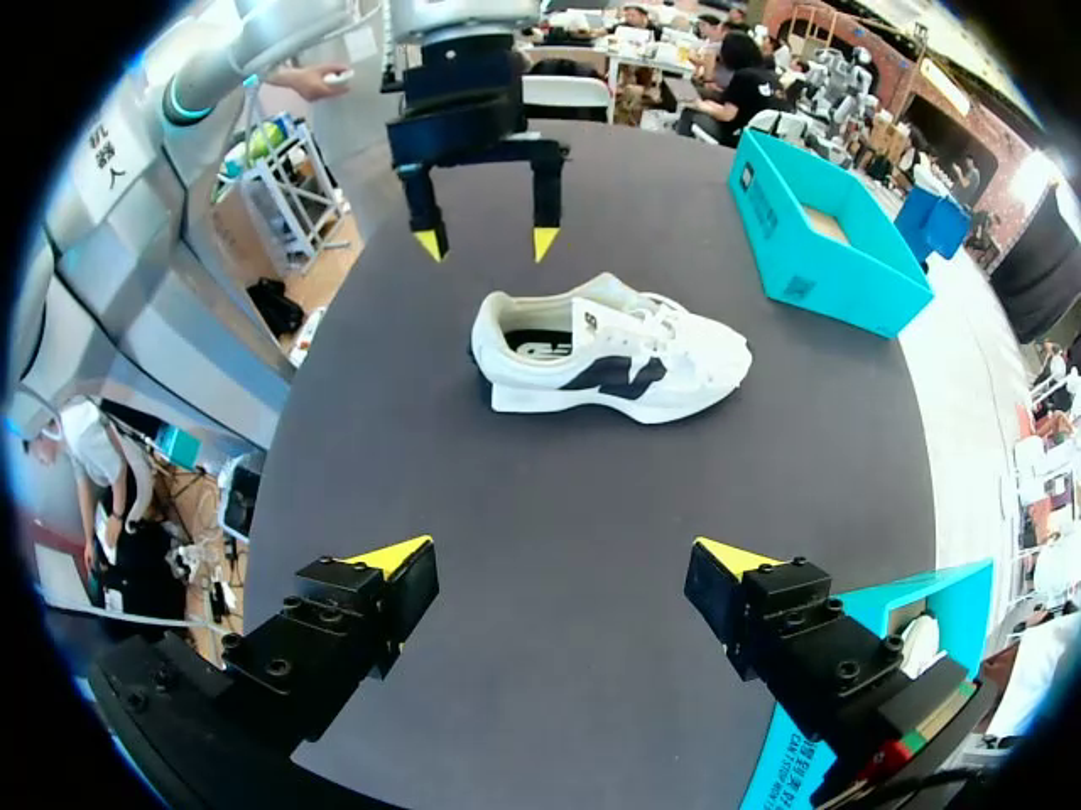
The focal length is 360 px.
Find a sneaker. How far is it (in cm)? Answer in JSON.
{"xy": [608, 346], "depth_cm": 29.3}
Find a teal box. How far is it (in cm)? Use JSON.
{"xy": [828, 245], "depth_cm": 32.1}
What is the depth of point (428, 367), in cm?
39.2
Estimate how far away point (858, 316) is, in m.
0.410
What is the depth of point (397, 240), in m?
0.486
